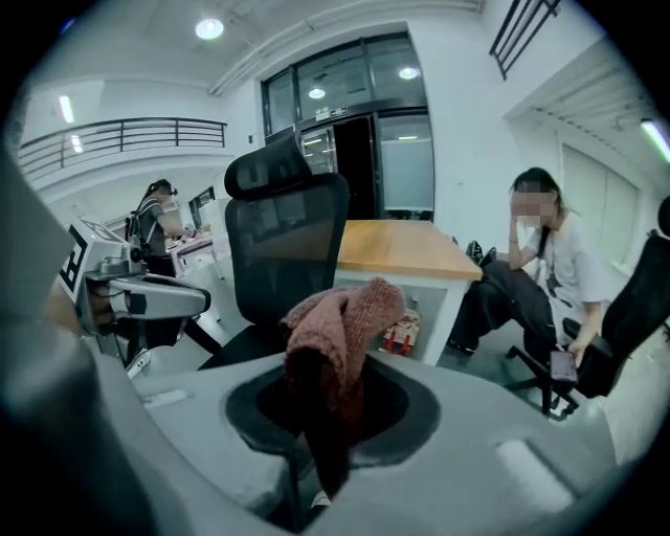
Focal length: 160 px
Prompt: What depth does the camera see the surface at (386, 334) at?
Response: approximately 94.2 centimetres

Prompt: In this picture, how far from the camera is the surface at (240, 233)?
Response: approximately 53.3 centimetres

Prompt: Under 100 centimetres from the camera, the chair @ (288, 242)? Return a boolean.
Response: true

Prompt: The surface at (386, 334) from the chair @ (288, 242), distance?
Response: approximately 82.3 centimetres

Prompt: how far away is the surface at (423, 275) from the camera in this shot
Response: approximately 38.3 centimetres

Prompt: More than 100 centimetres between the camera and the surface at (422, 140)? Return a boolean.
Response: true

